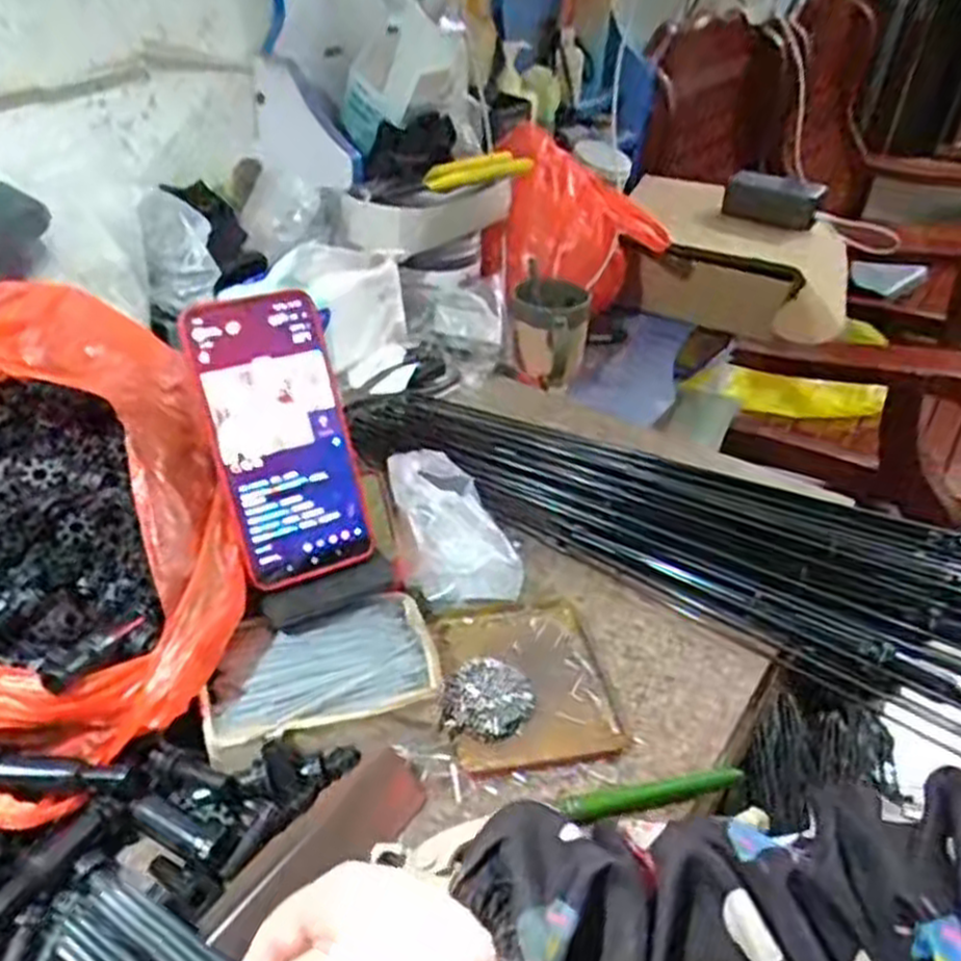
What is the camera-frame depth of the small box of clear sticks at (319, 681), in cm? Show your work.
Edges: (200, 706), (435, 646)
Real size across the view ~ 13.7 cm
Size in the image = sqrt((435 - 200)**2 + (706 - 646)**2) = 243 px
Focal length ~ 820 px
Depth = focal length * real size / size in the image = 820 * 13.7 / 243 = 46.2 cm
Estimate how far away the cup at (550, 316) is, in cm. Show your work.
Edges: (533, 259), (534, 383)
Real size across the view ~ 13.3 cm
Size in the image = sqrt((534 - 533)**2 + (383 - 259)**2) = 124 px
Depth = focal length * real size / size in the image = 820 * 13.3 / 124 = 88.0 cm
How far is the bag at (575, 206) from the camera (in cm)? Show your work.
Edges: (509, 131), (662, 253)
Real size across the view ~ 22.3 cm
Size in the image = sqrt((662 - 509)**2 + (253 - 131)**2) = 196 px
Depth = focal length * real size / size in the image = 820 * 22.3 / 196 = 93.3 cm
